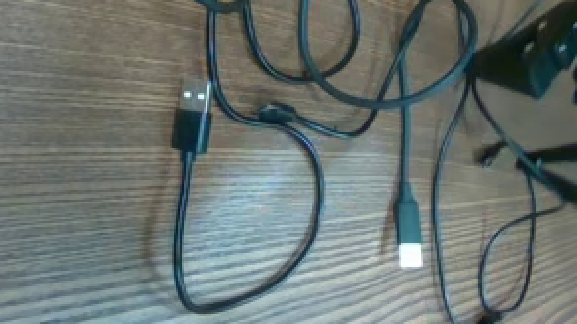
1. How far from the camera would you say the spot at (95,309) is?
240 mm, roughly.
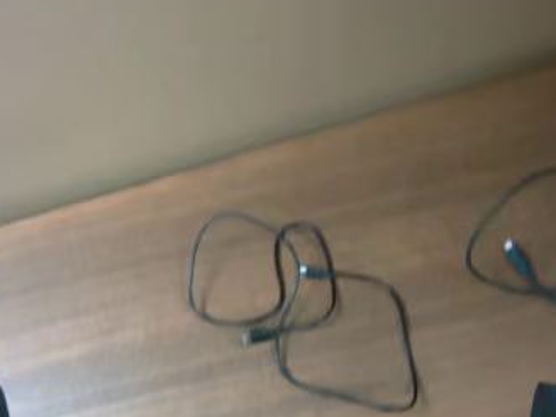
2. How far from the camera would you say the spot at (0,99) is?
498 mm, roughly.
